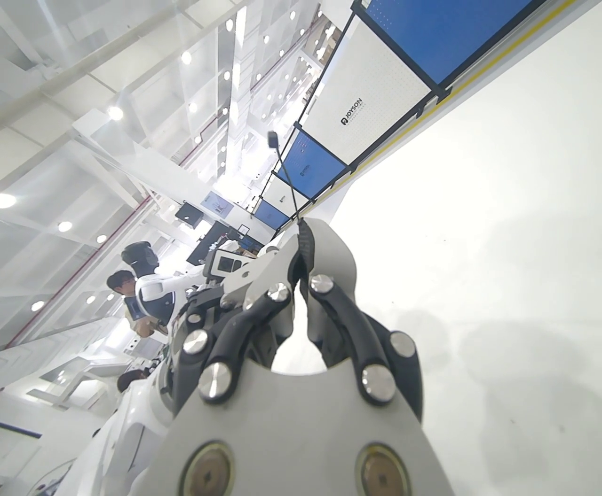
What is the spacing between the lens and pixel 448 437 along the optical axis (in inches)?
5.50

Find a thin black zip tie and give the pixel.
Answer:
(286, 173)

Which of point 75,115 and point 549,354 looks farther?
point 75,115

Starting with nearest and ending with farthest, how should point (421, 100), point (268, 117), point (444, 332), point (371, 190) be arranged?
point (444, 332), point (371, 190), point (421, 100), point (268, 117)

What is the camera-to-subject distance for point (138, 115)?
3.456 meters

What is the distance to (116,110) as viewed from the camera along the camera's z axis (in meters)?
3.016

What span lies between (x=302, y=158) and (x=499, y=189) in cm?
319.2

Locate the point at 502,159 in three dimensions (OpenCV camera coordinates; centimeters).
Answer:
(21.1, -8.3, 23.5)

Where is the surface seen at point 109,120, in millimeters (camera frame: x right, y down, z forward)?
(-2722, -1505, 2788)

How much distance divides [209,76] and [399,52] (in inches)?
154.69

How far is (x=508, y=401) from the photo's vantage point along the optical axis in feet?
0.414

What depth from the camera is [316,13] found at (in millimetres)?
5147

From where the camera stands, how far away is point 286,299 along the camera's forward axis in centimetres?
8.6

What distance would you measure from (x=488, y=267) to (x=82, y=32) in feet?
14.553

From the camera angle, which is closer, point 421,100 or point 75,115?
point 421,100

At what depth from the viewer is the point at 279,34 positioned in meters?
4.867

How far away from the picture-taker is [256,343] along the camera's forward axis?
77 millimetres

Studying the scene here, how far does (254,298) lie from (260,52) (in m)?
6.295
